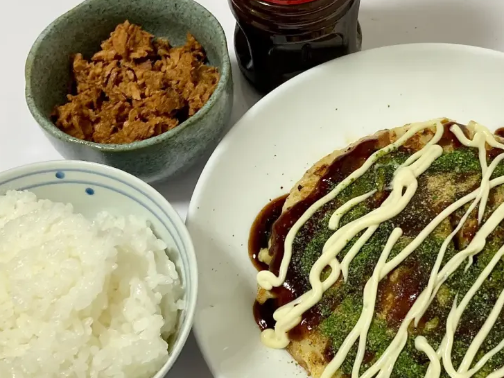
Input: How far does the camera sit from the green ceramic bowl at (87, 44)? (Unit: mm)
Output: Looks like 461mm.
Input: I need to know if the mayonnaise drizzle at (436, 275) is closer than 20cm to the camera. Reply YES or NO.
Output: NO.
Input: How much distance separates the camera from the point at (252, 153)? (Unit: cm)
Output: Estimated at 45.4cm.
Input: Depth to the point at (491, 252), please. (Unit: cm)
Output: The camera is 42.5cm from the point at (491, 252).
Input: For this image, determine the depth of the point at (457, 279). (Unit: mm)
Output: That's 418mm.
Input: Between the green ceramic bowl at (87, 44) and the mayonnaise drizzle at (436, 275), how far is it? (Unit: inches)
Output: Approximately 7.9in.
